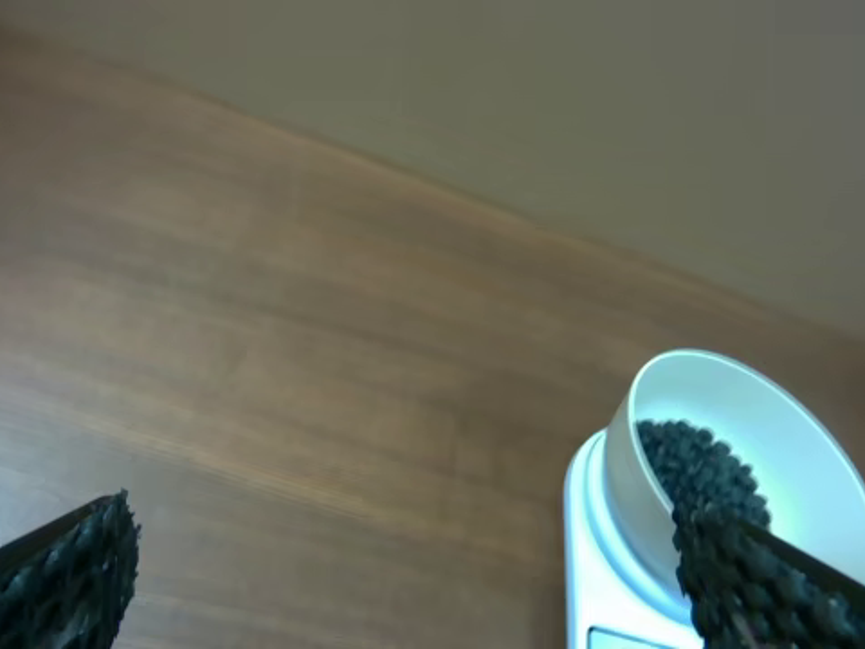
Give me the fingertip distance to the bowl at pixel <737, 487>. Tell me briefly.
That's about 37.2 cm.

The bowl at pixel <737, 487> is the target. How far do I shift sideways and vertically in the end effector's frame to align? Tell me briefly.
It's 21.3 cm to the right and 19.8 cm down.

